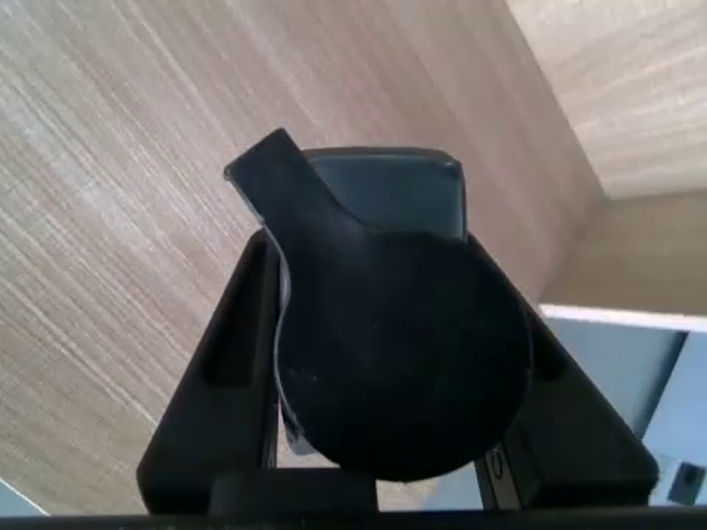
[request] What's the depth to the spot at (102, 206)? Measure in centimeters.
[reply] 24.9 cm
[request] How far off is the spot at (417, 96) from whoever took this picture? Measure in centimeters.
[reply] 37.1 cm
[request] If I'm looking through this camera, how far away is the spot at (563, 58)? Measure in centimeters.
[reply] 42.3 cm
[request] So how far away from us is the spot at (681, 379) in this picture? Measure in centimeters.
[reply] 175.1 cm
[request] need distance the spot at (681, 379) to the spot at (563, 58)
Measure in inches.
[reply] 68.1 in
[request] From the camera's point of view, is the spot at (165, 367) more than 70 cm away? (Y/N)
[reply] N
